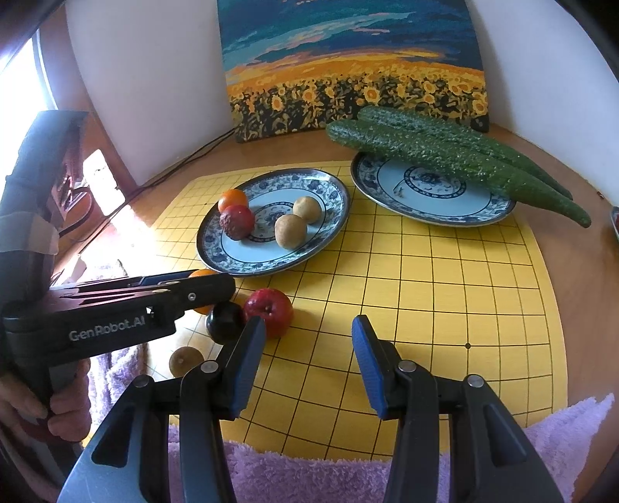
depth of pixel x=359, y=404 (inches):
4
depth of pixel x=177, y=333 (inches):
6
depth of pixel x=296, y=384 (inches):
5
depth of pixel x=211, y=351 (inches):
6
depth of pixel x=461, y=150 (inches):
6
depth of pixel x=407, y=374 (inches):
3
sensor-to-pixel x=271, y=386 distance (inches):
5
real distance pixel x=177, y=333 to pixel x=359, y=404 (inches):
6
